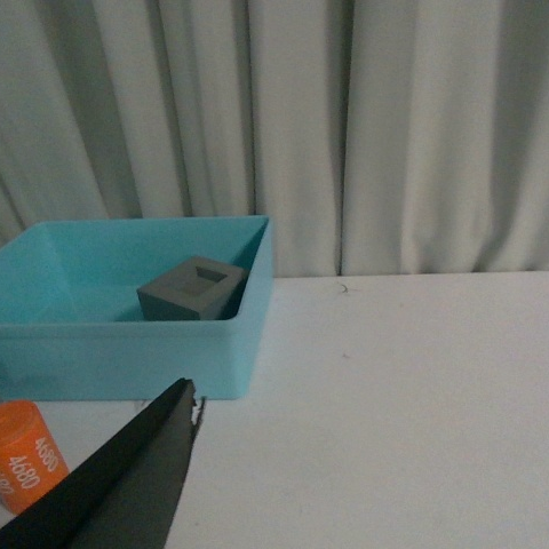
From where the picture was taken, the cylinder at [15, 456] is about 321 mm away.
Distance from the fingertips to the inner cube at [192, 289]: 418 mm.
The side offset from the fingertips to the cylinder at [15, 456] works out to 228 mm to the left.
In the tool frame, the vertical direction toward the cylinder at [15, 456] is down.
